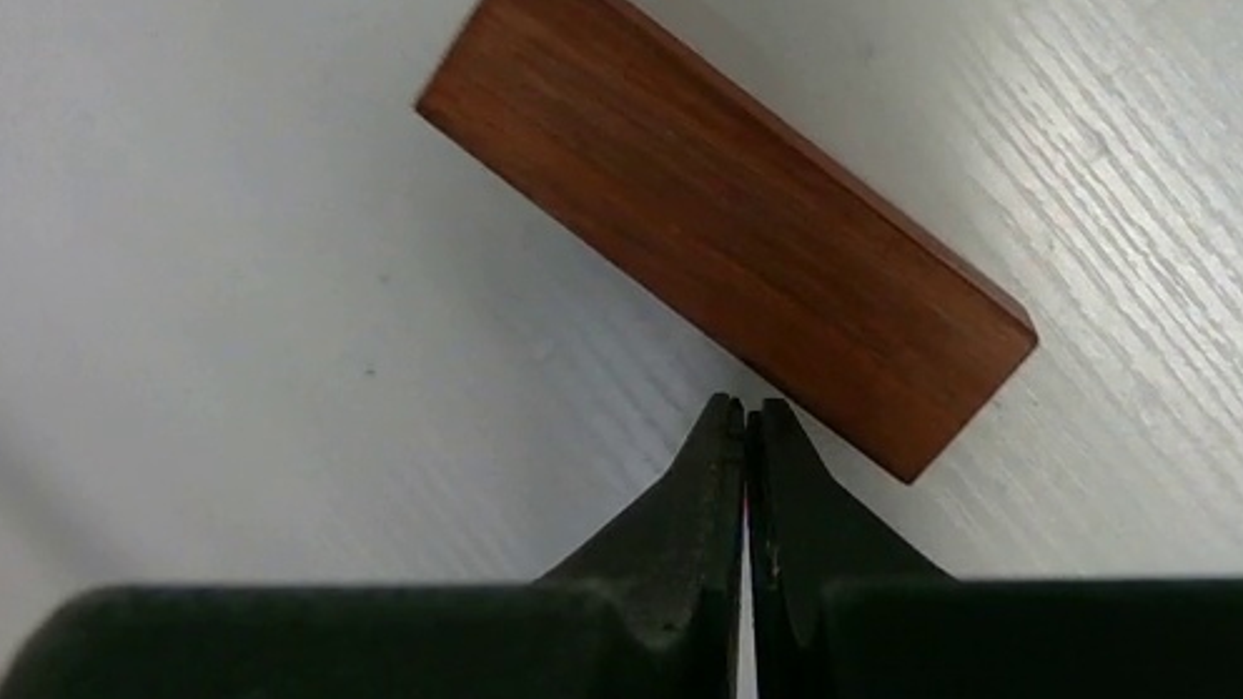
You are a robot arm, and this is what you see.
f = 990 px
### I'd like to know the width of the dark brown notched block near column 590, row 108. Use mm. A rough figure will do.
28 millimetres.

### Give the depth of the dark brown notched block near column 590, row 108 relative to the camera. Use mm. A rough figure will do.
128 millimetres.

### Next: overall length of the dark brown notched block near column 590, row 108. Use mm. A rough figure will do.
84 millimetres.

